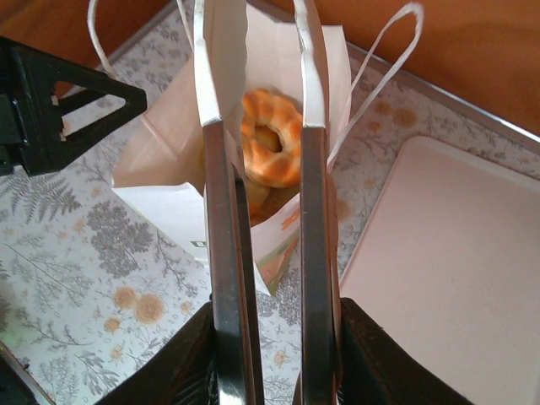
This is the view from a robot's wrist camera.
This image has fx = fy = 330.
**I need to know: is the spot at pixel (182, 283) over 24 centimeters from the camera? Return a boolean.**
True

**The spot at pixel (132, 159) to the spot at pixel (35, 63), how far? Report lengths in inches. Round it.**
3 inches

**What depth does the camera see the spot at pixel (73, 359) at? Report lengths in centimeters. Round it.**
44 centimeters

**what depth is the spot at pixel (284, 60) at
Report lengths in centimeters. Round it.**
32 centimeters

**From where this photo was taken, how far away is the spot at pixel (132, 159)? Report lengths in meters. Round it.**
0.25 meters

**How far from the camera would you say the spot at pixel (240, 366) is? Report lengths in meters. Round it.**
0.07 meters

